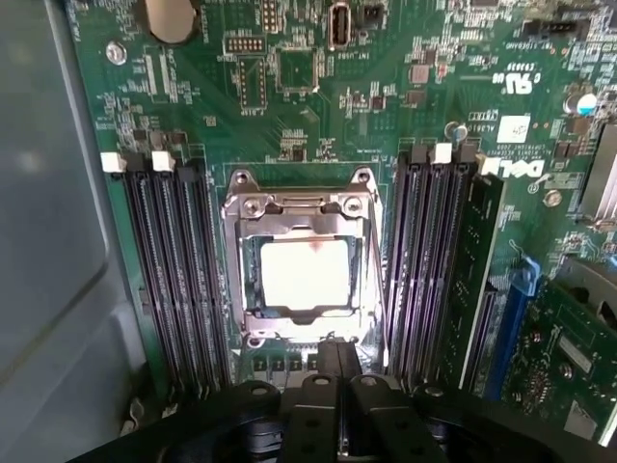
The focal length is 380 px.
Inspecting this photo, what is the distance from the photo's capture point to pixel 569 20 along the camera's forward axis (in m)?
0.147

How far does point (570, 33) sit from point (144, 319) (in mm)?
238

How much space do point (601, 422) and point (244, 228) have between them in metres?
0.170

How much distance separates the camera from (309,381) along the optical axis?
108 mm

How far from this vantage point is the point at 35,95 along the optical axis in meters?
0.132

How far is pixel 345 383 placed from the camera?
0.373 feet

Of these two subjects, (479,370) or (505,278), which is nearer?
(505,278)

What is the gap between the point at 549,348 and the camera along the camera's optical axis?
179mm

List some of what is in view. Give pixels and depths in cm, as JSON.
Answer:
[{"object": "cpu", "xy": [306, 273], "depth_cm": 18.9}, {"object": "green motherboard", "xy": [318, 107], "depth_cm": 16.4}]

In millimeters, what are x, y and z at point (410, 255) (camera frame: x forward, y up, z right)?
(193, -10, 52)

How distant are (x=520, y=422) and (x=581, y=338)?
102 mm

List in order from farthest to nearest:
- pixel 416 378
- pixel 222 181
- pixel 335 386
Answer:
pixel 416 378, pixel 222 181, pixel 335 386

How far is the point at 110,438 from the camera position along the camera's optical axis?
0.187 meters

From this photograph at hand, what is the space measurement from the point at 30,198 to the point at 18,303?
3.6cm

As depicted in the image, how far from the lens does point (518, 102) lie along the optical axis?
16.5cm

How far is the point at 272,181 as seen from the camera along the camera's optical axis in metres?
0.177

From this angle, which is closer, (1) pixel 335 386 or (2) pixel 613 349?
(1) pixel 335 386

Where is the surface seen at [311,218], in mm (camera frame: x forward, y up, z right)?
(178, 8, 2)
